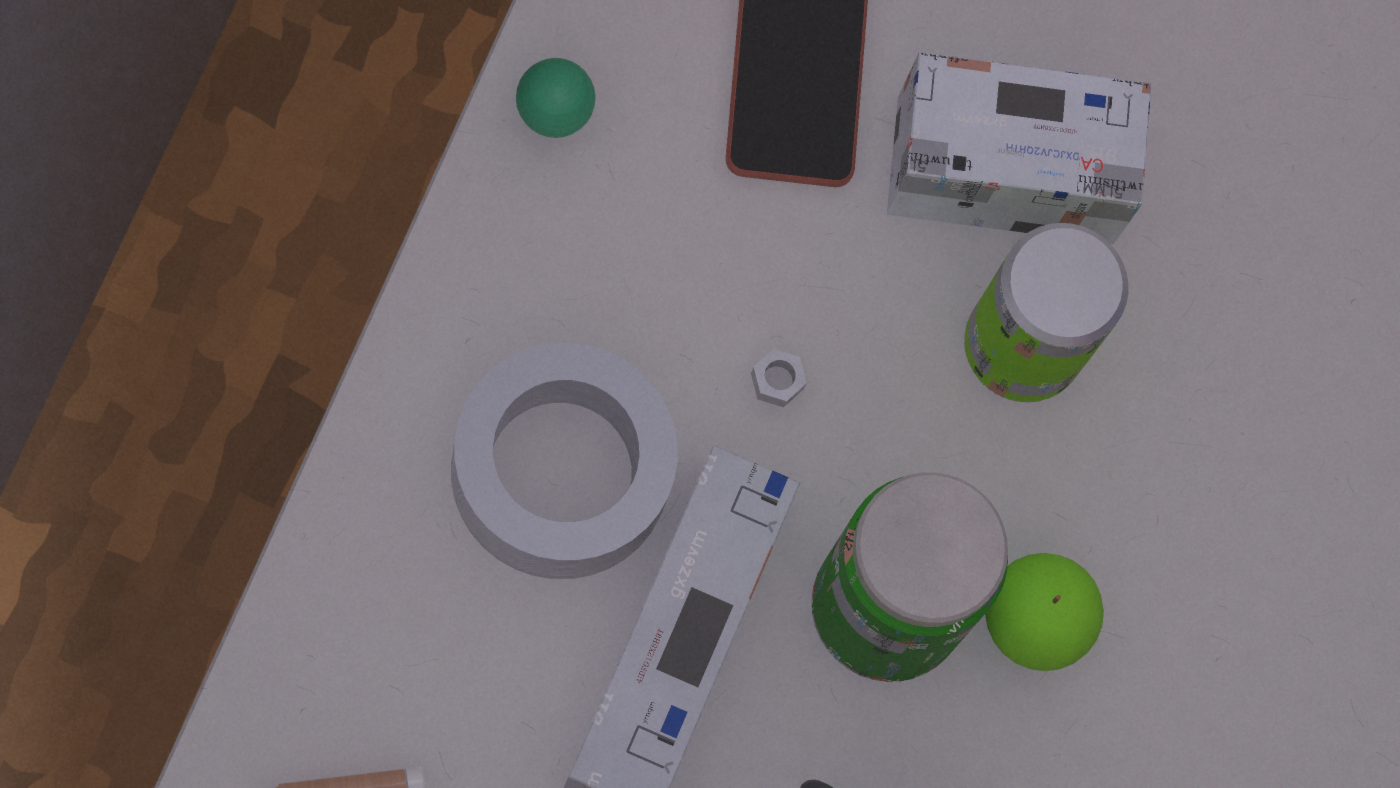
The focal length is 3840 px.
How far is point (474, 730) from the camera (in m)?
2.00
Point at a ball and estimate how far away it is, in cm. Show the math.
Location: (555, 97)
Endpoints: (527, 125), (583, 69)
Span in pixels = sqrt((583 - 527)**2 + (125 - 69)**2) = 79 px
True span ~ 4.2 cm
Distance from the camera = focal length * true span / span in pixels = 3840 * 4.2 / 79 = 204.2 cm
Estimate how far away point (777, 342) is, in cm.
206.5
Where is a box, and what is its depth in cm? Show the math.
Location: (1018, 146)
Endpoints: (895, 132), (1144, 165)
Span in pixels = sqrt((1144 - 895)**2 + (165 - 132)**2) = 251 px
True span ~ 13.4 cm
Distance from the camera = focal length * true span / span in pixels = 3840 * 13.4 / 251 = 205.0 cm
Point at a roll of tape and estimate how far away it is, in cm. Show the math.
Location: (595, 392)
Endpoints: (545, 577), (583, 345)
Span in pixels = sqrt((583 - 545)**2 + (577 - 345)**2) = 235 px
True span ~ 12.2 cm
Distance from the camera = focal length * true span / span in pixels = 3840 * 12.2 / 235 = 199.4 cm
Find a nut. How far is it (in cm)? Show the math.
Location: (782, 362)
Endpoints: (757, 397), (799, 358)
Span in pixels = sqrt((799 - 757)**2 + (397 - 358)**2) = 57 px
True span ~ 3.1 cm
Distance from the camera = focal length * true span / span in pixels = 3840 * 3.1 / 57 = 208.8 cm
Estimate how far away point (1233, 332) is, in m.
2.09
